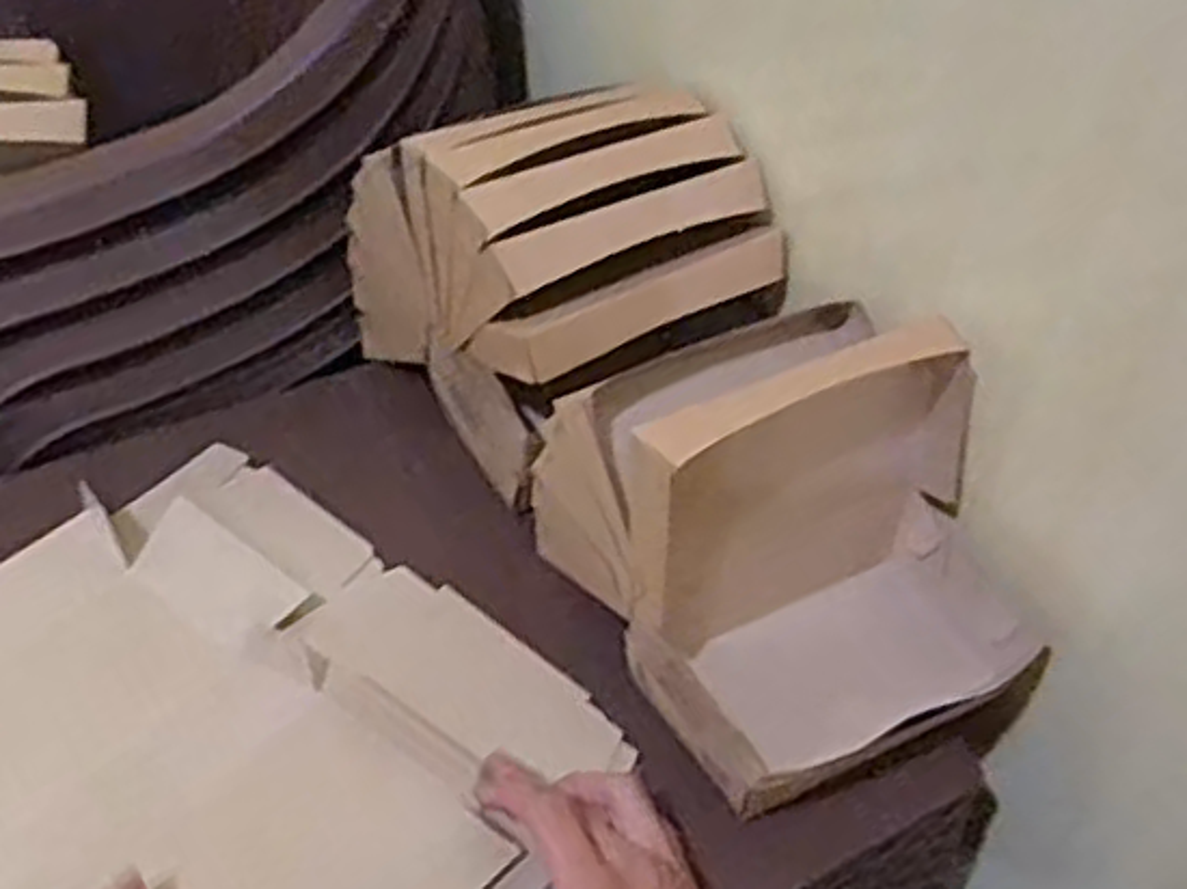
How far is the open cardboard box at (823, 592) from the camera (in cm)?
64.0
